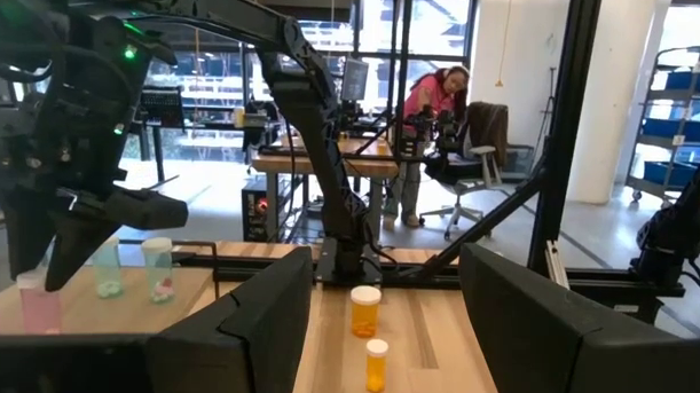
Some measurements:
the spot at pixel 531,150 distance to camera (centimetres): 456.2
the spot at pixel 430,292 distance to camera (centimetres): 69.6
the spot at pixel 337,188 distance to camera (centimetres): 61.6
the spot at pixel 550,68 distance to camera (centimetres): 436.4
